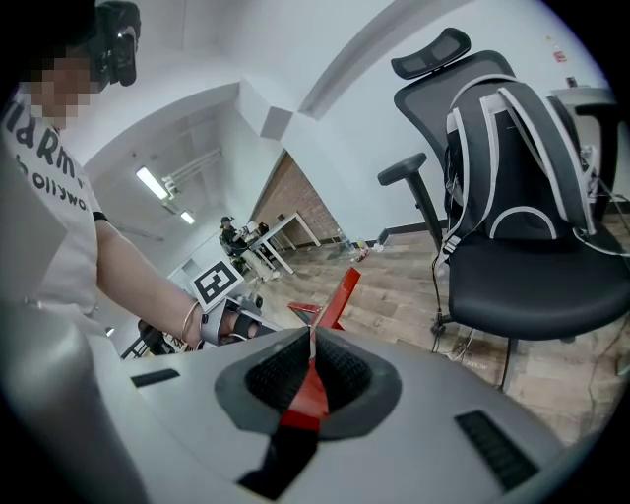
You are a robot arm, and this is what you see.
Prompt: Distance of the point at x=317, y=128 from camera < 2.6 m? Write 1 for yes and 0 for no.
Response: 1

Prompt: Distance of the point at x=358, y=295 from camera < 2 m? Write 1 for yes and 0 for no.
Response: 1

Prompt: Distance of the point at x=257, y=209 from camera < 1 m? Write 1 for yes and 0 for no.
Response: 0

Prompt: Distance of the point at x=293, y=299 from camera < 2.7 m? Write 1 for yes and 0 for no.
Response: 1

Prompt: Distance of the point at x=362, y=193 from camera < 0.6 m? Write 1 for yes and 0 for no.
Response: 0

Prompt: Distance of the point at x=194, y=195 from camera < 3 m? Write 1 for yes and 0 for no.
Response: 0

